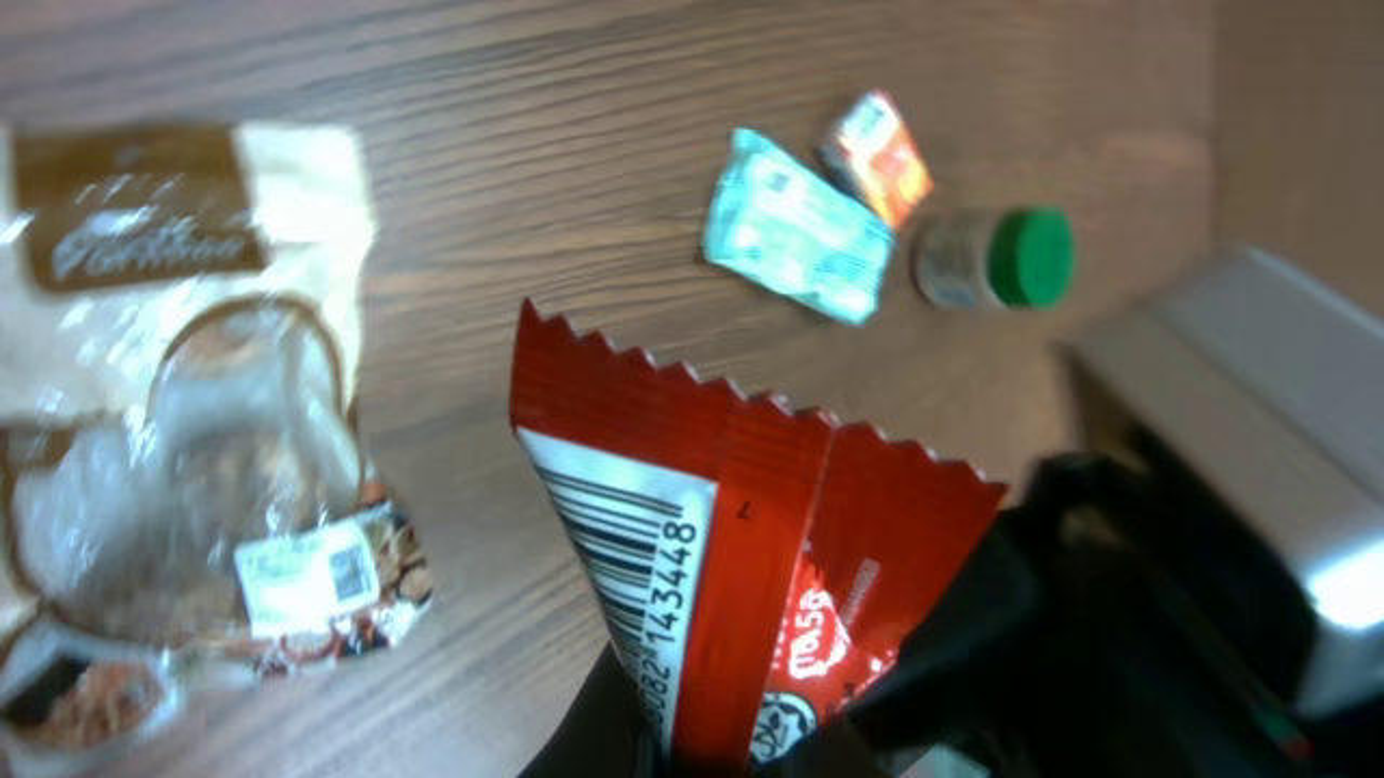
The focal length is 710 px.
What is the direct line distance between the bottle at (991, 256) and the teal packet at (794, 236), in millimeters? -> 139 mm.
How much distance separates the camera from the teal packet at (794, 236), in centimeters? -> 41.6 cm.
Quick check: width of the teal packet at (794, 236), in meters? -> 0.072 m.
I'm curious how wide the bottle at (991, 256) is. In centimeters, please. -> 6.4 cm.
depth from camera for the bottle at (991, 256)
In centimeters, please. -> 45.5 cm.
